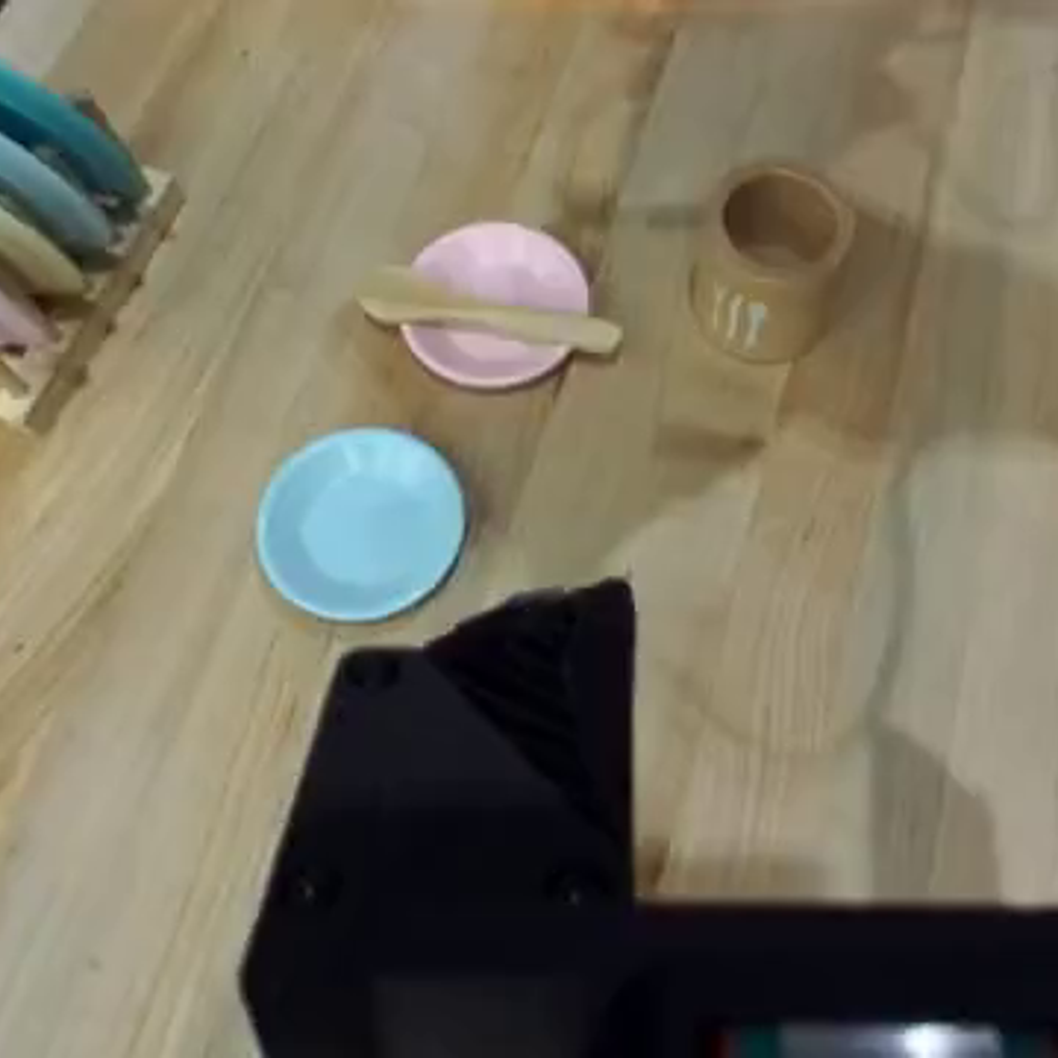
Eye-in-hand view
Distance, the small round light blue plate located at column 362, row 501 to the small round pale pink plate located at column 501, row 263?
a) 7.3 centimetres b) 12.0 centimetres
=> b
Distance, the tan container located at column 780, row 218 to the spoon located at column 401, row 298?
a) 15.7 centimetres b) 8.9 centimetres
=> a
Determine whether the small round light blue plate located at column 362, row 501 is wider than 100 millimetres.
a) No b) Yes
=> a
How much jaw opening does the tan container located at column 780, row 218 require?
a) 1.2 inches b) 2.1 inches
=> b
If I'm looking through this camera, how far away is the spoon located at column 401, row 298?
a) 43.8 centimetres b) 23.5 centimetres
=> a
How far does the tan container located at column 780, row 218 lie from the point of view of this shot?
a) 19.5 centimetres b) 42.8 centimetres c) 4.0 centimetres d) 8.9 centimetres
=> b
